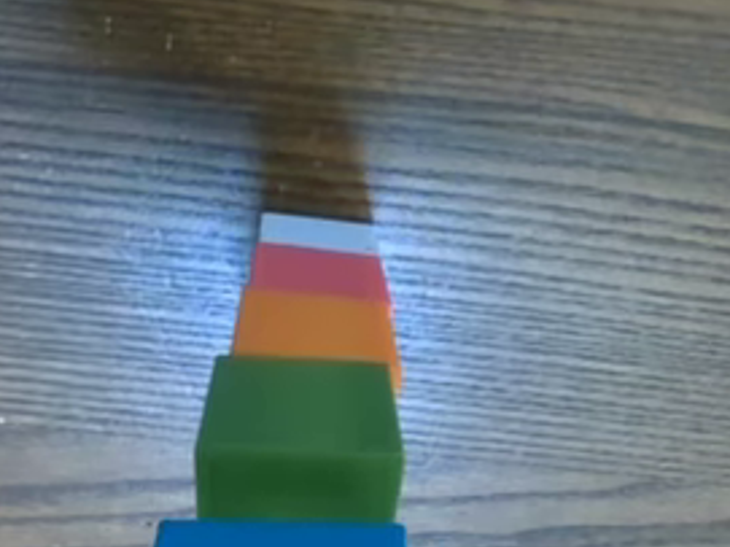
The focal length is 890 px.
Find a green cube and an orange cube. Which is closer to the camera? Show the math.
Green cube: at (297, 448), depth: about 10.6 cm
Orange cube: at (292, 324), depth: about 13.5 cm
Comparison: 10.6 < 13.5
Answer: green cube
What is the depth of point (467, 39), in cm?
18.1
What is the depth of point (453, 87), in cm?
18.6
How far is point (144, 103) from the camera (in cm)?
18.8
